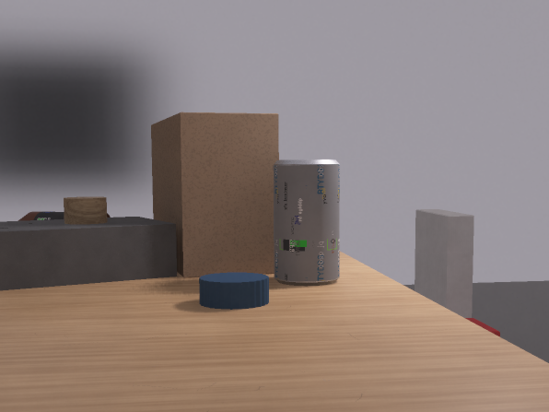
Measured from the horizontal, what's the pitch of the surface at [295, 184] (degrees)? roughly 90 degrees
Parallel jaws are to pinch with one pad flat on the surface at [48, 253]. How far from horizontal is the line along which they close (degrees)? roughly 0 degrees
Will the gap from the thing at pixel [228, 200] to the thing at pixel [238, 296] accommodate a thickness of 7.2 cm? yes
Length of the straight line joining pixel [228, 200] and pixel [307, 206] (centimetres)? roughly 10.8 cm
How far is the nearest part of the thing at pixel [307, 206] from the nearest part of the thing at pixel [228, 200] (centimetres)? roughly 2.9 cm
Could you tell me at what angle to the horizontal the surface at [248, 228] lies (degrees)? roughly 90 degrees
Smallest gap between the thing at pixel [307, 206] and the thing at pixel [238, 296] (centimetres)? roughly 7.1 cm
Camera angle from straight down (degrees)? roughly 87 degrees
